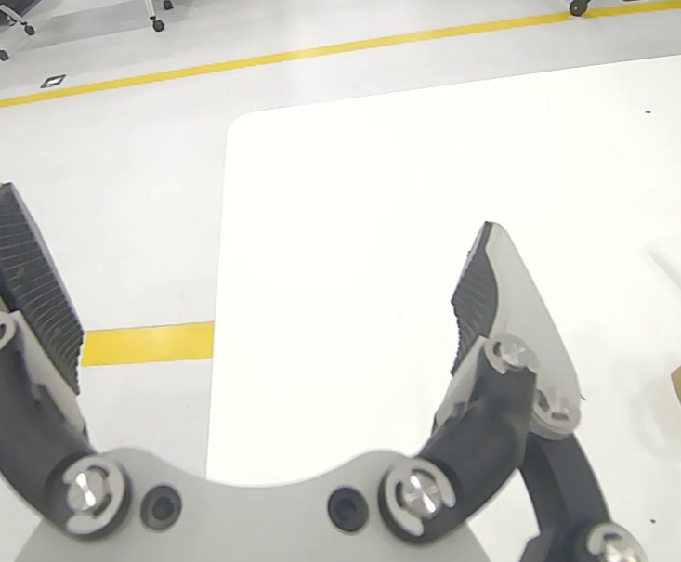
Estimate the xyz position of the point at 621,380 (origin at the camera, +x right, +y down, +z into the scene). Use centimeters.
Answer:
(16.6, 5.8, 30.3)

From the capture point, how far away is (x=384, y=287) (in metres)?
0.343

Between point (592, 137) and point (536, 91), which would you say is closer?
point (592, 137)

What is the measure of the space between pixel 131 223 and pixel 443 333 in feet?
4.165

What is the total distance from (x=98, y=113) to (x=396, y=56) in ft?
4.399

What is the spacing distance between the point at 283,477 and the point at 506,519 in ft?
0.383

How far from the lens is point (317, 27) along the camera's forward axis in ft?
6.846

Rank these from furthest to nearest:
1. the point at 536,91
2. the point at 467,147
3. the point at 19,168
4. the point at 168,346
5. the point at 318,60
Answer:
the point at 318,60 > the point at 19,168 > the point at 168,346 > the point at 536,91 > the point at 467,147

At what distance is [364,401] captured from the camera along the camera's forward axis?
0.298 metres

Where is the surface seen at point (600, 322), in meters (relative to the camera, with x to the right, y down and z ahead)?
(0.167, 0.026, 0.324)

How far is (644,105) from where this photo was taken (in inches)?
17.77

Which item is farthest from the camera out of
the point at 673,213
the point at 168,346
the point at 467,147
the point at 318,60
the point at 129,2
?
the point at 129,2

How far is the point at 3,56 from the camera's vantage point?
2059 mm

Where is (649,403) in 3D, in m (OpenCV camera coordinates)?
(0.177, 0.070, 0.295)

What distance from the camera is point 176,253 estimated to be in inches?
49.74

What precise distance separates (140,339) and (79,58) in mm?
1860

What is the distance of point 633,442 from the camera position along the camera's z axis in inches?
11.15

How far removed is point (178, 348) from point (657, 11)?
8.112 ft

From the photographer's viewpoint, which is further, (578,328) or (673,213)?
(673,213)

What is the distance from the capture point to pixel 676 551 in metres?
0.255

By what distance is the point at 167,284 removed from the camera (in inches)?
47.48

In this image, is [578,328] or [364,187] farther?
[364,187]

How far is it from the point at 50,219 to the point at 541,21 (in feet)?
7.329
